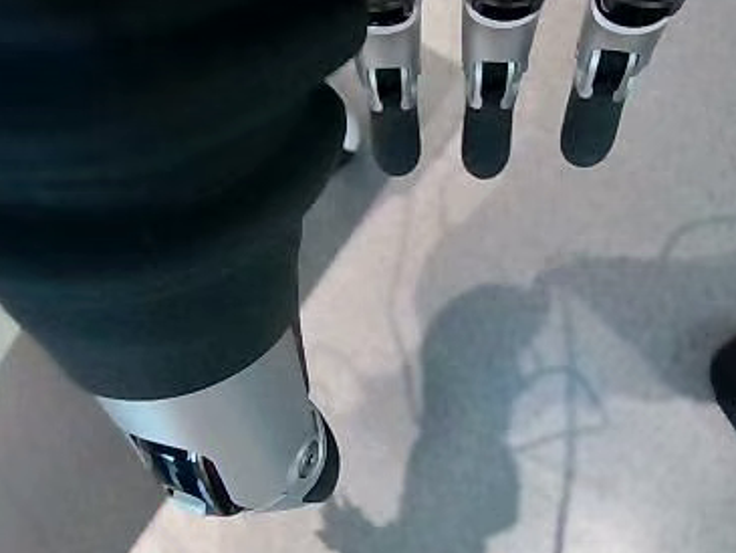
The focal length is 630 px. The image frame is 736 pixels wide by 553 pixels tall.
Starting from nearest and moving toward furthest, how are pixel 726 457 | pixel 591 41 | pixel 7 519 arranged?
pixel 591 41, pixel 726 457, pixel 7 519

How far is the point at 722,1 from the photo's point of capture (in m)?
0.528

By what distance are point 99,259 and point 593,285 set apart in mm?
496

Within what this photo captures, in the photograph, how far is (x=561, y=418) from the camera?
51.3 cm

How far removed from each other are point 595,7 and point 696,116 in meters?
0.451

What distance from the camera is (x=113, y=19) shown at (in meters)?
0.061

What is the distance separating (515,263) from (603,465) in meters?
0.184

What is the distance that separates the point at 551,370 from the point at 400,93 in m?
0.393

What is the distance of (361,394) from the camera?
595 millimetres

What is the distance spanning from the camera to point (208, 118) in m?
0.070

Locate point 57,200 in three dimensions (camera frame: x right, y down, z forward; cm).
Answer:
(-3.5, -0.8, 7.5)

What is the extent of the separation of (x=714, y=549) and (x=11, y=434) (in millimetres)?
787

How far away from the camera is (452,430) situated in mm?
550

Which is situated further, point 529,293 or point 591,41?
point 529,293

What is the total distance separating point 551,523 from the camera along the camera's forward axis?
0.502m

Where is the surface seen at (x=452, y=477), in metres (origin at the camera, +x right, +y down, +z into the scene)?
(0.074, 0.174, 0.542)

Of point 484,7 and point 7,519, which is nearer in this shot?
point 484,7

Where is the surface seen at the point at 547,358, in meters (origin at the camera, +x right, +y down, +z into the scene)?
(0.152, 0.069, 0.527)

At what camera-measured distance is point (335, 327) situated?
0.622 metres

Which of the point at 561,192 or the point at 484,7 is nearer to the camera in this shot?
the point at 484,7

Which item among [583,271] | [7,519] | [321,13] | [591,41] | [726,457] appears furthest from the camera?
[7,519]

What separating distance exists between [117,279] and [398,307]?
0.517 m

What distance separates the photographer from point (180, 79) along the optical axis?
0.217 ft
